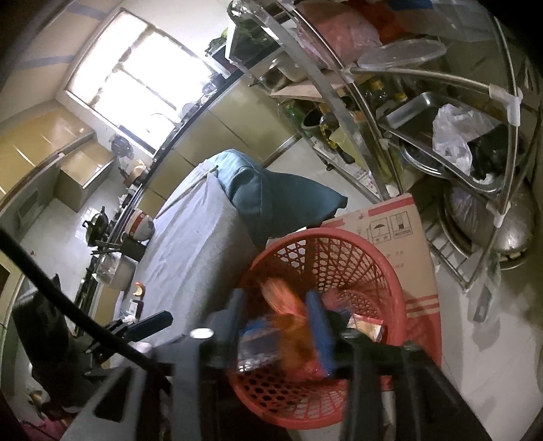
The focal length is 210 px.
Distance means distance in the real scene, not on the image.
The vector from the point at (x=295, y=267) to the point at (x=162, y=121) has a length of 229 centimetres.
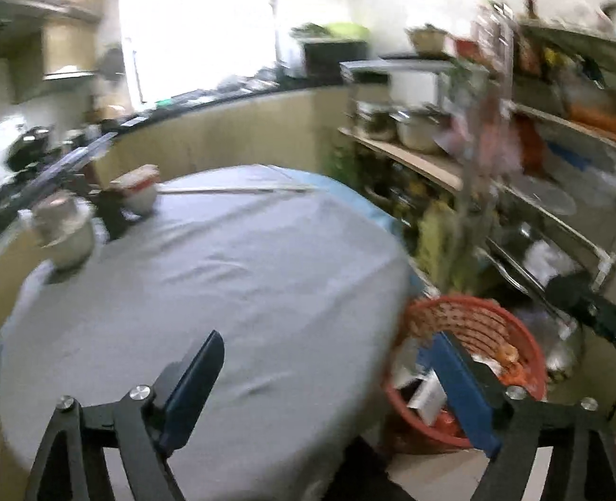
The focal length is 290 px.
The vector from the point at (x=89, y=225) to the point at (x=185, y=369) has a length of 66 centimetres.
